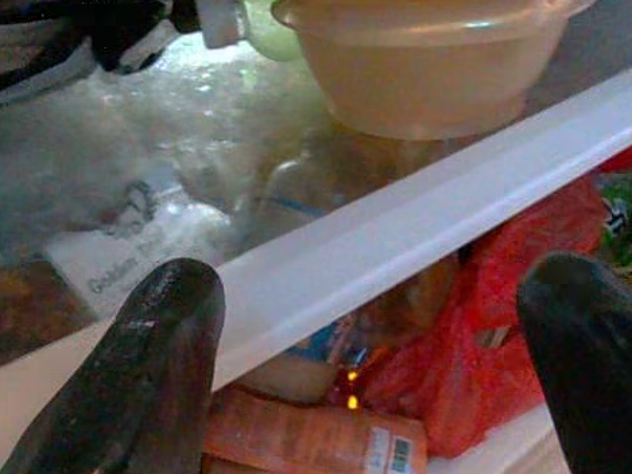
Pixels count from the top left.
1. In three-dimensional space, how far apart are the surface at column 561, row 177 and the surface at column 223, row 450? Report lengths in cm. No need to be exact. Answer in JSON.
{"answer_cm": 21}
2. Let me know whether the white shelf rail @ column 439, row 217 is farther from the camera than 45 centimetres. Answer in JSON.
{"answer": false}
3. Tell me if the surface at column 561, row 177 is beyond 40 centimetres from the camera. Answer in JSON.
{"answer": false}
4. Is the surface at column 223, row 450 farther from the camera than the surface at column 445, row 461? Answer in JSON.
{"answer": false}
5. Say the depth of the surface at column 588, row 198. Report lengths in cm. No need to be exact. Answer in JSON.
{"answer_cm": 34}
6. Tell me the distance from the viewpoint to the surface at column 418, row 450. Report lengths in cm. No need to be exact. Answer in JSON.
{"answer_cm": 31}
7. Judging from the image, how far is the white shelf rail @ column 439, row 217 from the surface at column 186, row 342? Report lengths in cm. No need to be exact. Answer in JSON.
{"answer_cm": 13}
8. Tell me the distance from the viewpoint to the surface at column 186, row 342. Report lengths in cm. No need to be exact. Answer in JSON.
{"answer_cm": 8}
